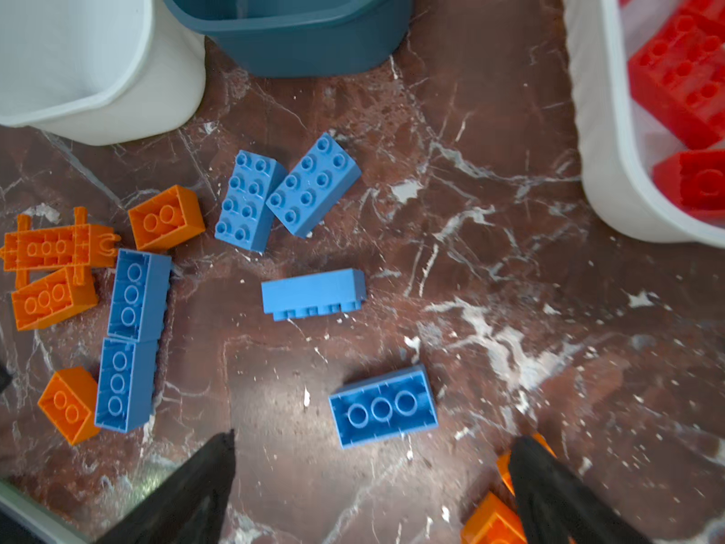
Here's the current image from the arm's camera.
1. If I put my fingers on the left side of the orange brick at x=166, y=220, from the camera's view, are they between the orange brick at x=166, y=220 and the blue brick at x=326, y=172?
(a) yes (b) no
b
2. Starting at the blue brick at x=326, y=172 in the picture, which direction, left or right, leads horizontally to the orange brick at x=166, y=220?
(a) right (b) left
b
